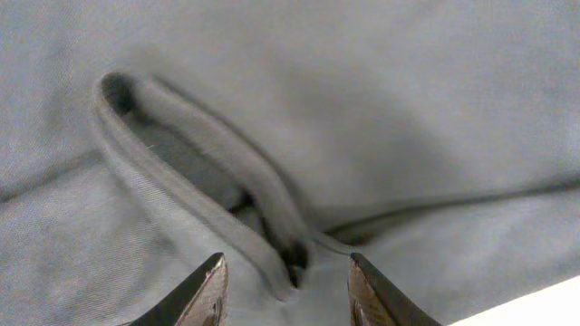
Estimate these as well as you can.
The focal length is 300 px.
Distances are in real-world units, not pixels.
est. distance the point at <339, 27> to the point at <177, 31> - 10.4cm
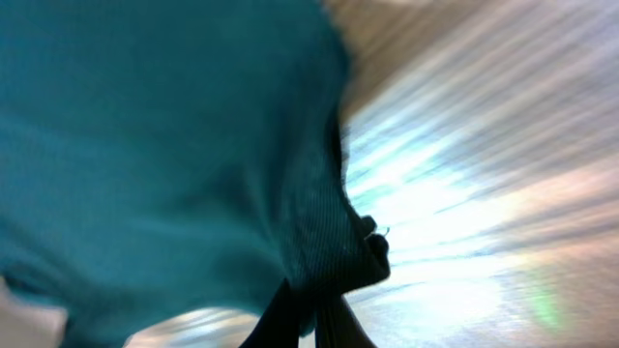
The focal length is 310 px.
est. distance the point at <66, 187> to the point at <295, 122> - 20.4cm
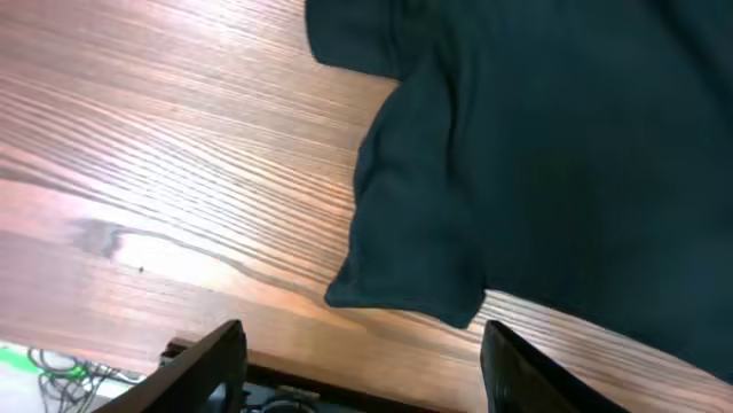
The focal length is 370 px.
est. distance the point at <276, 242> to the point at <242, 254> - 3.5cm
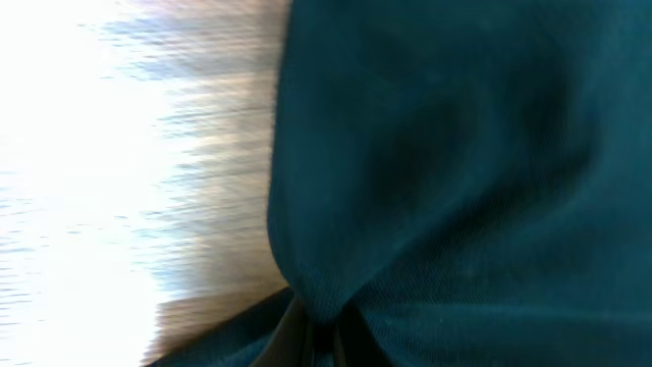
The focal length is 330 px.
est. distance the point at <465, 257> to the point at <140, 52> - 11.4cm
